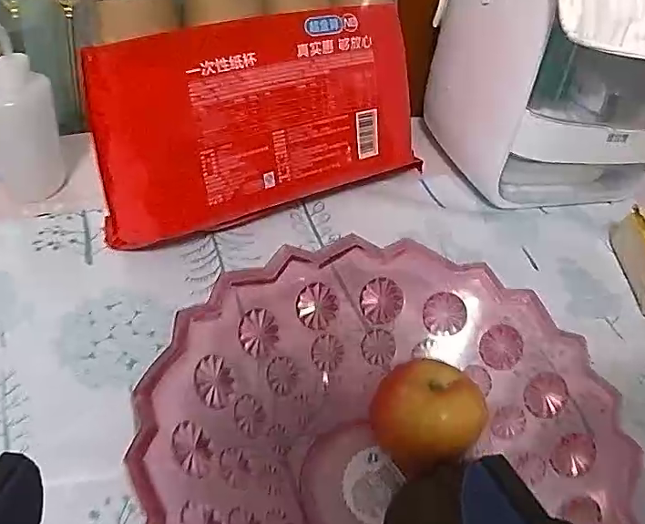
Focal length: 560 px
**Question:** What distance separates the point at (x=567, y=127) from the camera?
**Answer:** 447 millimetres

**Question:** Is the distance from the camera to the point at (x=175, y=388) smaller than the distance from the camera to the point at (x=25, y=235)? Write 1 for yes and 0 for no.
**Answer:** 1

**Question:** 200 millimetres: is the point at (x=272, y=205) farther than that from the camera? Write 1 for yes and 0 for no.
**Answer:** 1

